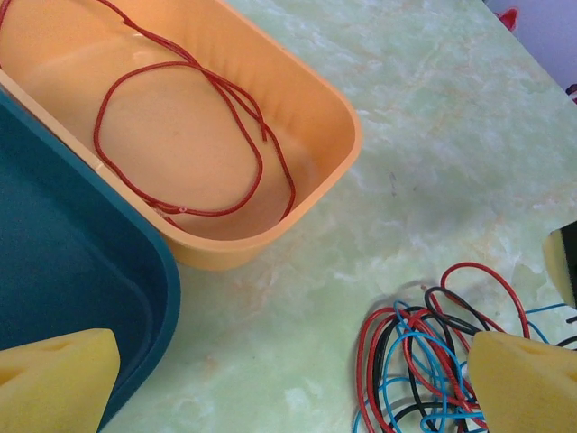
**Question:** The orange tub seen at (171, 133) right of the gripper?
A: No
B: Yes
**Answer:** A

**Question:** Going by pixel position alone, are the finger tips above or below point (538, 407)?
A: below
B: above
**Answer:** B

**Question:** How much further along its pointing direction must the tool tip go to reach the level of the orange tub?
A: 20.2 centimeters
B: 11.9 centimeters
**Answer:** A

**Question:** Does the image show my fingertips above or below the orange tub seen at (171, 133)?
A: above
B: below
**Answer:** B

